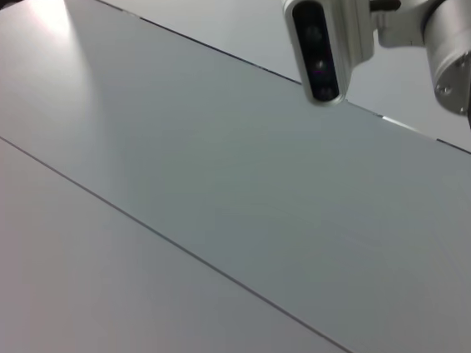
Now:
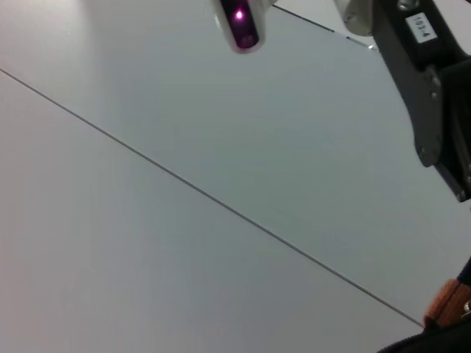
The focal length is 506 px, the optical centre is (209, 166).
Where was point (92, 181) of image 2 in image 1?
[92, 258]
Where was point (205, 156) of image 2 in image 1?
[210, 229]
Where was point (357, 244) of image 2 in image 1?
[374, 327]
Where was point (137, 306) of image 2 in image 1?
out of view
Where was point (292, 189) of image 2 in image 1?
[302, 266]
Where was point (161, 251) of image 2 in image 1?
[163, 336]
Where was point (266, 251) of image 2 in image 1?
[277, 335]
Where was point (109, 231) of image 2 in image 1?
[108, 313]
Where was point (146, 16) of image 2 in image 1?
[150, 87]
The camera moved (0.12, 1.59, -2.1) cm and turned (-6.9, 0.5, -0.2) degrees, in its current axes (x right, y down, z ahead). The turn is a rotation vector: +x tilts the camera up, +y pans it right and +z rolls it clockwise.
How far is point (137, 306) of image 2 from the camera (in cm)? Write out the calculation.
In image 1: out of view, so can't triangulate
Estimated depth ≈ 51.3 cm
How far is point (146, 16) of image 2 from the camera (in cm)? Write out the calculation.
In image 1: (150, 87)
Lens distortion: small
Corrected for the turn = (150, 87) rotated by (6.9, -0.5, 0.2) degrees = (144, 23)
Disparity in y = 23 - 16 = 7 px, too small to triangulate
Estimated depth ≈ 83.4 cm
